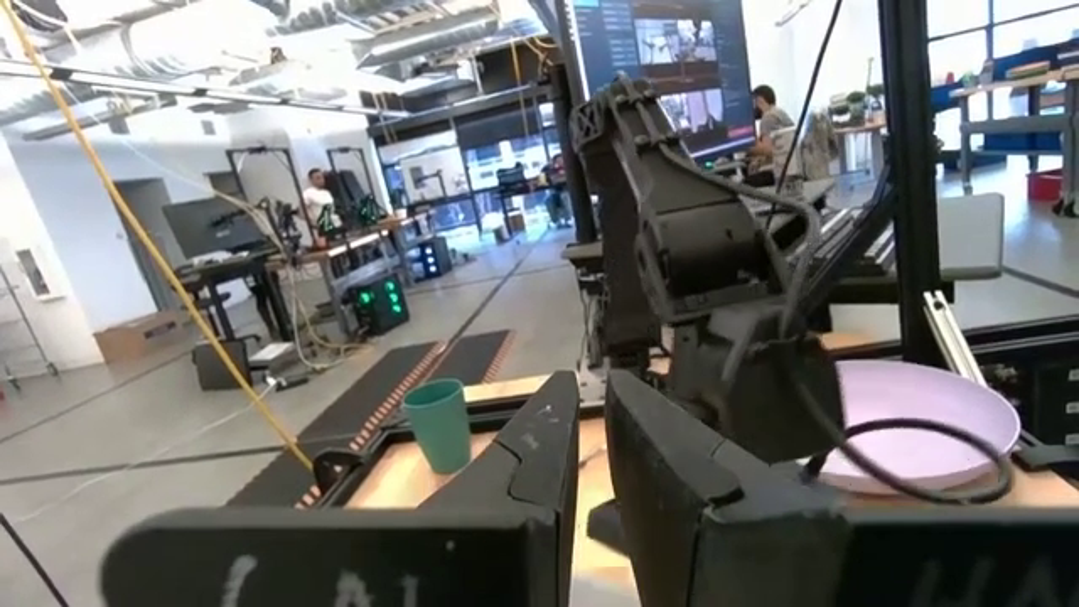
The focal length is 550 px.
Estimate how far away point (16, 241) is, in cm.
526.6
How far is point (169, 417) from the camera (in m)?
4.061
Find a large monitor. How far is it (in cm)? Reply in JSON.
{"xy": [671, 42], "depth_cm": 127.0}
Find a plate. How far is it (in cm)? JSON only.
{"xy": [889, 388], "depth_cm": 64.2}
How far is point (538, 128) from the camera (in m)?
6.193
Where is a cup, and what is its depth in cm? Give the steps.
Position in the image: (435, 412)
Edge pixels: (417, 437), (466, 416)
Span in the image = √((466 - 417)² + (437 - 416)²) = 53 px
Actual span ≈ 6.7 cm
Depth = focal length · actual span / span in the image = 550 · 6.7 / 53 = 69.5 cm
